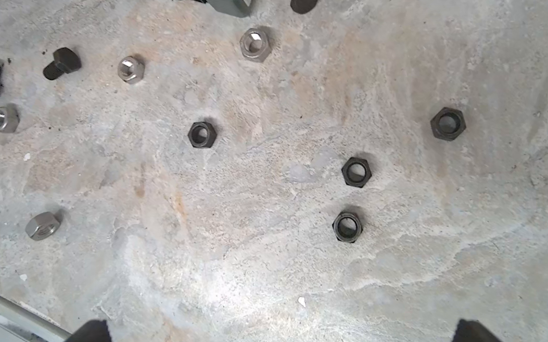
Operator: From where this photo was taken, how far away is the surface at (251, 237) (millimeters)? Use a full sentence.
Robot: From where the picture was taken, the surface at (251, 237) is about 297 millimeters away.
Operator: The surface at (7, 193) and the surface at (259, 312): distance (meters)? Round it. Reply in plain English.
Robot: Straight-line distance, the surface at (7, 193) to the surface at (259, 312): 0.29 meters.
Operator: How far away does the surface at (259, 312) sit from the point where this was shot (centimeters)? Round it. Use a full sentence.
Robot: The surface at (259, 312) has a depth from the camera of 29 centimeters.
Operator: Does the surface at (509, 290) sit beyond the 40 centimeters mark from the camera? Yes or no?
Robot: No
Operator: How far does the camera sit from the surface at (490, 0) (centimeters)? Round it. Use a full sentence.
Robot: Measured from the camera, the surface at (490, 0) is 25 centimeters away.
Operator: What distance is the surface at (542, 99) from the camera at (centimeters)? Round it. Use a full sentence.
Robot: In camera coordinates, the surface at (542, 99) has a depth of 24 centimeters.
